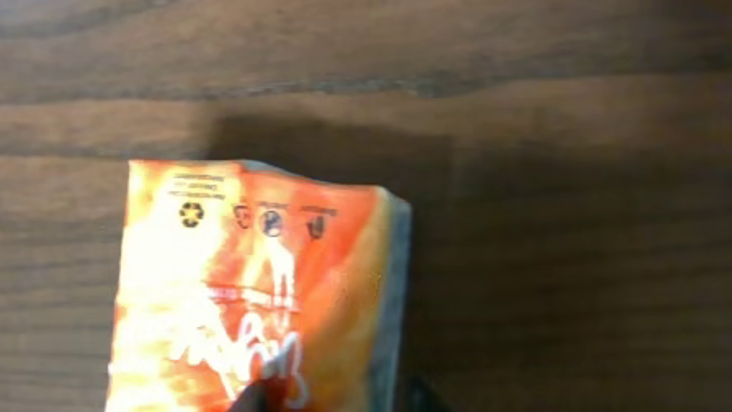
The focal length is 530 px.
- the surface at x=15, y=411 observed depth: 129 millimetres
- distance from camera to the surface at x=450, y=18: 108 millimetres
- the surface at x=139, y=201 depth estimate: 98 millimetres
